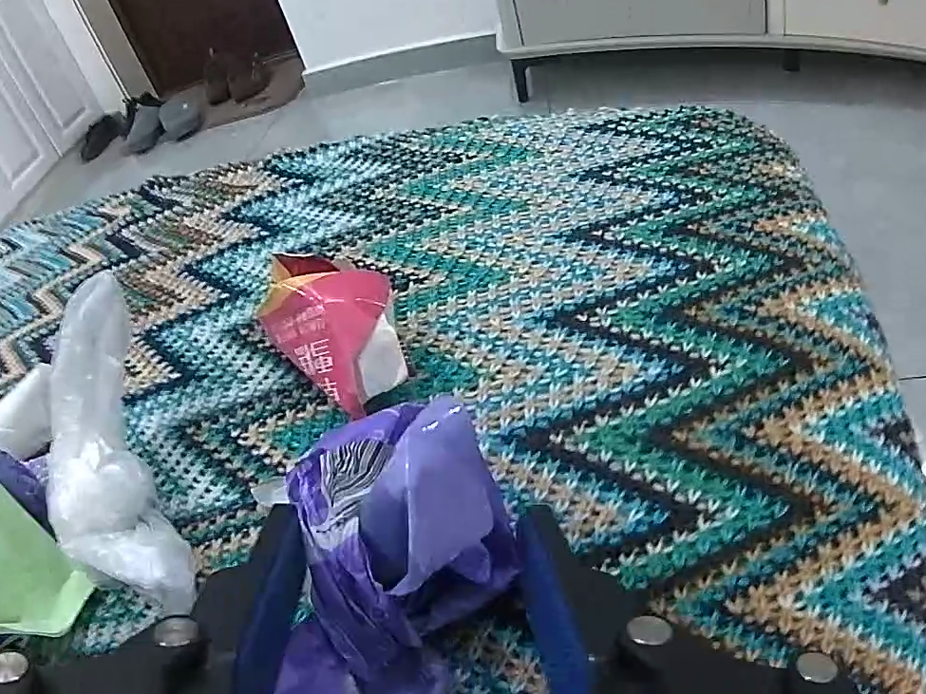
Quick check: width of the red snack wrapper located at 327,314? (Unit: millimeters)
36

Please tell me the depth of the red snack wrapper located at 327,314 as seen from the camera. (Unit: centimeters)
15.9

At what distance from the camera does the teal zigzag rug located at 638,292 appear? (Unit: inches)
6.6

